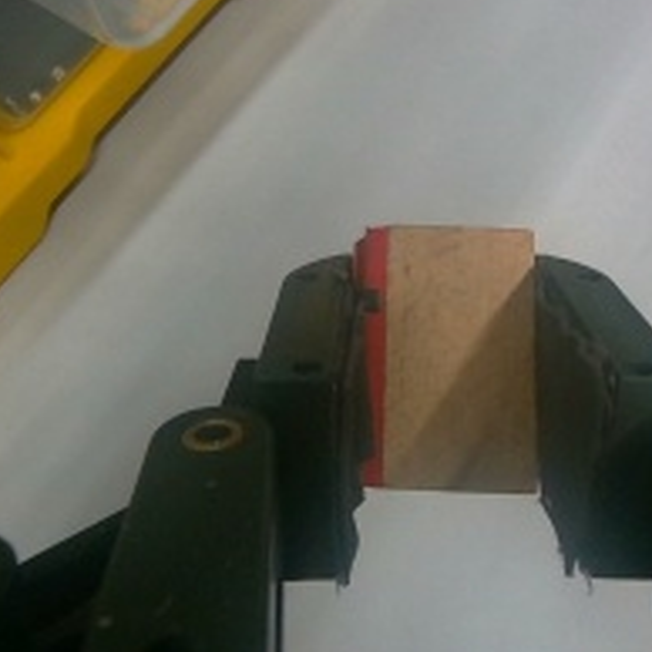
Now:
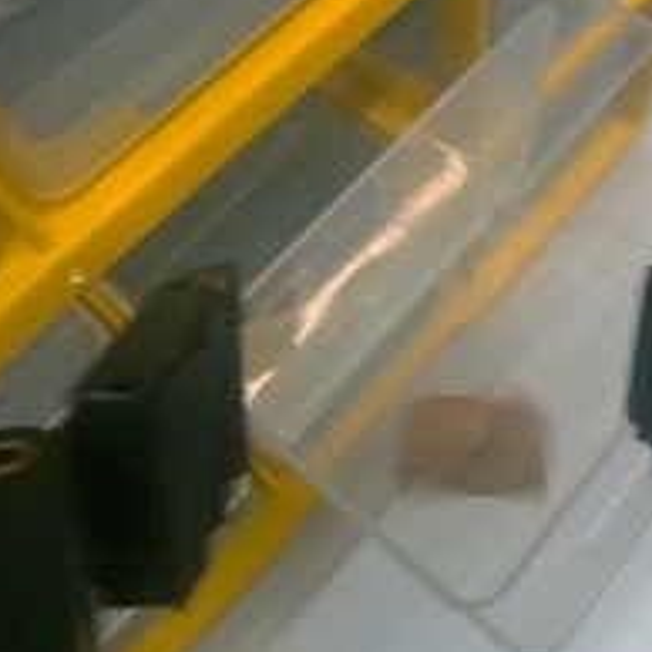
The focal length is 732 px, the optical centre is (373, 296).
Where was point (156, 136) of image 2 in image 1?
out of view
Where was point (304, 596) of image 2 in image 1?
[57, 307]
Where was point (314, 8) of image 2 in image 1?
out of view
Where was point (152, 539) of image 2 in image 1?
on the gripper
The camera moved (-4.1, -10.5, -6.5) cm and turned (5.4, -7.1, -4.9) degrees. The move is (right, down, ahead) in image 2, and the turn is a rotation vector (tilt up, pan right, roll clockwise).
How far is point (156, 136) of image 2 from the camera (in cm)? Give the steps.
Match in image 1: out of view, so can't triangulate
Estimated depth ≈ 13.0 cm
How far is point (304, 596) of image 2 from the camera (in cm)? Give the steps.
Match in image 1: (57, 307)
Lens distortion: small
With the camera's turn undone = (57, 307) rotated by (-5.4, 7.1, 4.9) degrees = (156, 352)
Disparity in y = 352 − 596 = -244 px
Pixels from centre = 352 − 296 = 56 px
Depth = (focal length × move down − pixels from centre × move ahead) / disparity = (732 × (-10.5) − 56 × (-6.5)) / (-244) = (-7686 − (-364)) / (-244) = -7322 / (-244) = 30.0 cm
